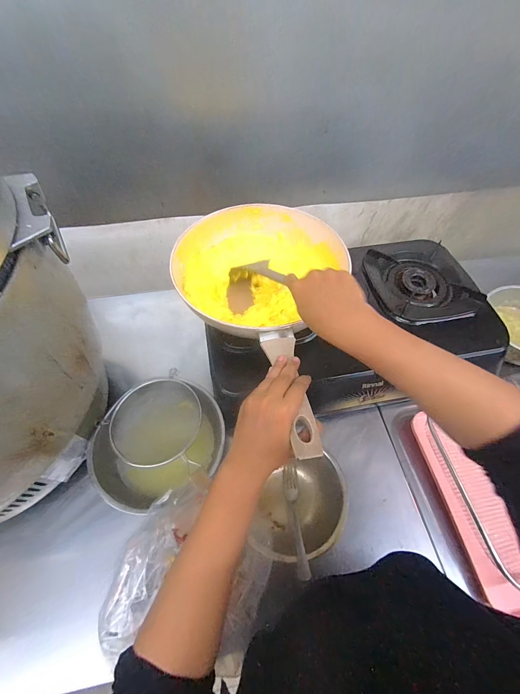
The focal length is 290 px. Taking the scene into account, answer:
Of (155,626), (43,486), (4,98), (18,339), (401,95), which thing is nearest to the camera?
(155,626)

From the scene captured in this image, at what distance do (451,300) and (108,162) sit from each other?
2.858 ft

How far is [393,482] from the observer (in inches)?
20.27

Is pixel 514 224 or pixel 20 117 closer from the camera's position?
pixel 20 117

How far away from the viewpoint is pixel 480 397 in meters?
0.258

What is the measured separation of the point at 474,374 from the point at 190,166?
82.8cm

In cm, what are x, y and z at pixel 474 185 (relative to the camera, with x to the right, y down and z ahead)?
(64.9, -48.6, 87.0)

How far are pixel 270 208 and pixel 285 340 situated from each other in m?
0.308

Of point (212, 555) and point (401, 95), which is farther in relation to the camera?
point (401, 95)

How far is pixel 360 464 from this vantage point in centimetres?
53.2

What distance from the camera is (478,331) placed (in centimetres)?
56.7

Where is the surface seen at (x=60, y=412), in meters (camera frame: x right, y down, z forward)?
(-0.246, 0.081, 0.355)

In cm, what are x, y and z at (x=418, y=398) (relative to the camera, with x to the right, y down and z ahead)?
(15.7, 5.1, 28.4)

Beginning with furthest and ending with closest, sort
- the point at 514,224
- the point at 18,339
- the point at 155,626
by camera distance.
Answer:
1. the point at 514,224
2. the point at 18,339
3. the point at 155,626

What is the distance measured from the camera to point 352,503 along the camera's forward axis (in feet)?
1.674

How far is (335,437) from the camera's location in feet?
1.802

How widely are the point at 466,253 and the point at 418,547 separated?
957 mm

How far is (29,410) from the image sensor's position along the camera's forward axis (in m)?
0.315

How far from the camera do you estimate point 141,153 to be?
2.427 feet

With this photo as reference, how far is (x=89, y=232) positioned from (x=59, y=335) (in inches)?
23.32

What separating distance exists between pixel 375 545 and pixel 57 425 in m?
0.514

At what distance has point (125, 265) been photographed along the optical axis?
2.941 ft
